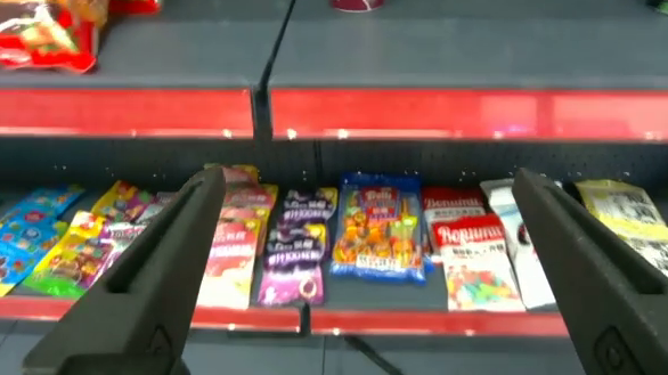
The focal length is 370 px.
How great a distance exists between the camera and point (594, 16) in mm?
395

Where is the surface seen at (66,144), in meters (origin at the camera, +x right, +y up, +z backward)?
(-0.547, 0.088, -0.774)

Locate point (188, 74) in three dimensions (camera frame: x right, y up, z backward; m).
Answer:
(-0.127, 0.098, -0.330)

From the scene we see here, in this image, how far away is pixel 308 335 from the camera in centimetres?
93.5

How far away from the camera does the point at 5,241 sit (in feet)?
2.37

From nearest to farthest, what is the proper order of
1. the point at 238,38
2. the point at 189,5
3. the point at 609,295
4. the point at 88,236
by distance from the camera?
the point at 609,295
the point at 238,38
the point at 189,5
the point at 88,236

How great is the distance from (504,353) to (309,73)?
87.5 centimetres

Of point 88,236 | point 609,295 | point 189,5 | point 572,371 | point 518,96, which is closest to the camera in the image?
point 609,295

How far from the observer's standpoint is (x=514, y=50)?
1.122 feet

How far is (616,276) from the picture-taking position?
0.08 m

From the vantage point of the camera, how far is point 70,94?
0.33 m

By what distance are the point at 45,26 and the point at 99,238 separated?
0.47 m

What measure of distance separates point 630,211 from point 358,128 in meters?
0.66

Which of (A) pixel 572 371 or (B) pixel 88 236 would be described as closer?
(B) pixel 88 236

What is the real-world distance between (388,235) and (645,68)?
42.0cm

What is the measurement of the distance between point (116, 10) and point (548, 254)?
0.52 metres

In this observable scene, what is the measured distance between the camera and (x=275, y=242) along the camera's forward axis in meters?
0.67

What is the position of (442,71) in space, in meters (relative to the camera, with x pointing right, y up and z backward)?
(0.093, 0.099, -0.318)

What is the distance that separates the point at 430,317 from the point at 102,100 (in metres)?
0.52

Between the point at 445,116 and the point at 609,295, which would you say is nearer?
the point at 609,295

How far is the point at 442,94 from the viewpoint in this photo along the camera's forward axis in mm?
302

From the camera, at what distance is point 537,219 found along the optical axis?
0.361ft
